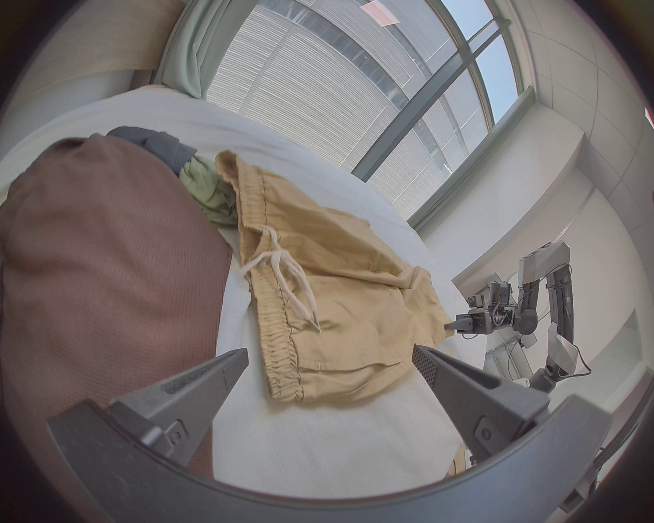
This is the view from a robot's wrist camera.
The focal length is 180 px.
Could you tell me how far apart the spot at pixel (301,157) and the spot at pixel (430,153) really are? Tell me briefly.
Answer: Around 148.3cm.
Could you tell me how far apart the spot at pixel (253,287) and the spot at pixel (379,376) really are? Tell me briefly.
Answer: Around 18.5cm.
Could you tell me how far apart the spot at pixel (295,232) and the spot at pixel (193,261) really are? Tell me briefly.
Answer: Around 12.6cm.
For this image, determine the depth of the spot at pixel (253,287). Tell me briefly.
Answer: Around 17.1cm.
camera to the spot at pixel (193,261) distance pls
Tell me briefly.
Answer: About 13.2cm from the camera.
